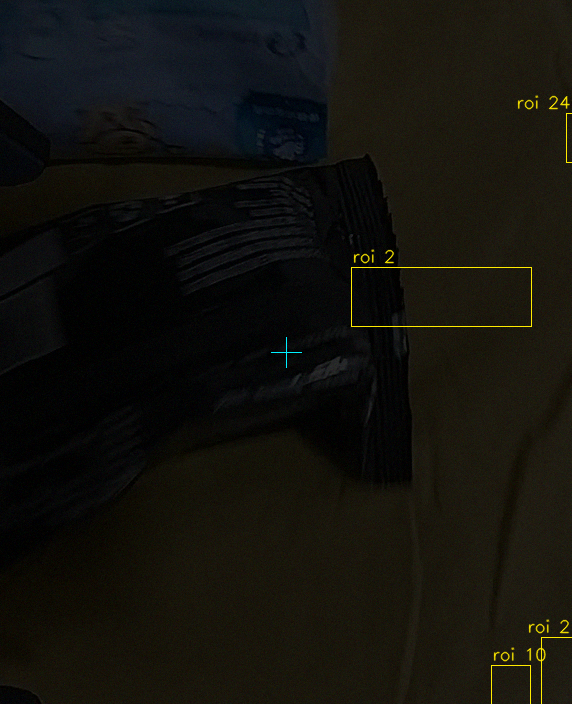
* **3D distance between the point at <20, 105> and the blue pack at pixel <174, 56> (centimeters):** 3.8
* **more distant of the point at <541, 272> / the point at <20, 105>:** point at <541, 272>
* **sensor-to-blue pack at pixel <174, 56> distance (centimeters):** 12.6
